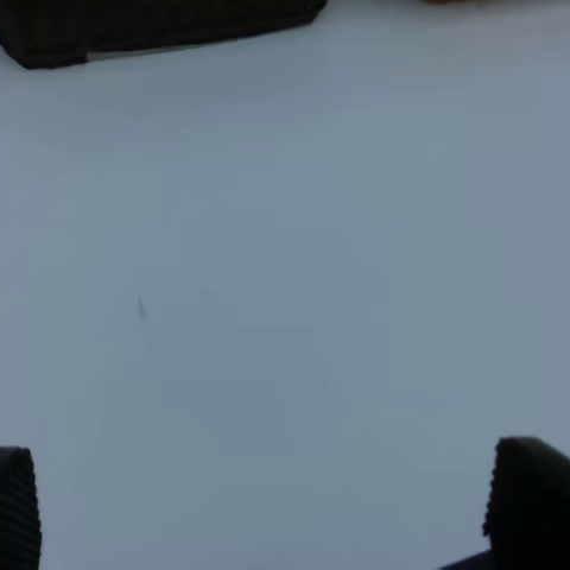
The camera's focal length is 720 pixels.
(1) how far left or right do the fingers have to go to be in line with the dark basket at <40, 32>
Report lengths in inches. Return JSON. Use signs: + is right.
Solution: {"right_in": -5.1}
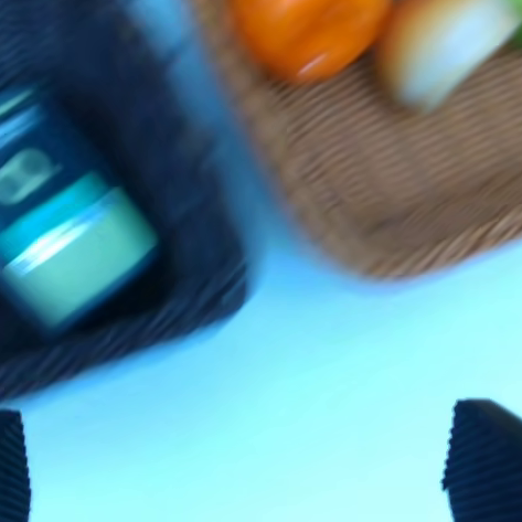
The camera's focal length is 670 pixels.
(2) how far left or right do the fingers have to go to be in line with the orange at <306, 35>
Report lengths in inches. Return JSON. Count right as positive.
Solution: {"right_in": 1.5}
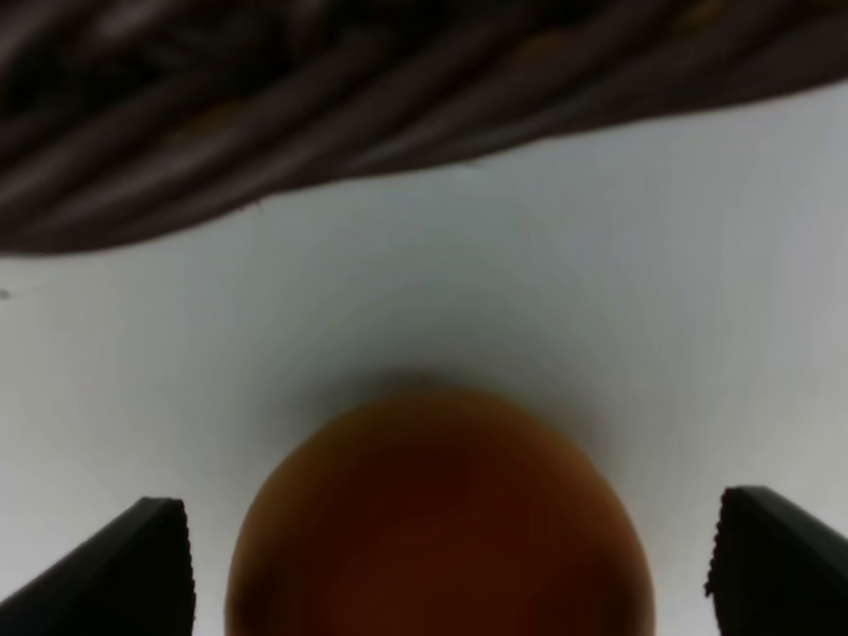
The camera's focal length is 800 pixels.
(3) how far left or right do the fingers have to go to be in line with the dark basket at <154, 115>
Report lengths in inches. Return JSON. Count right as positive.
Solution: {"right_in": -1.8}
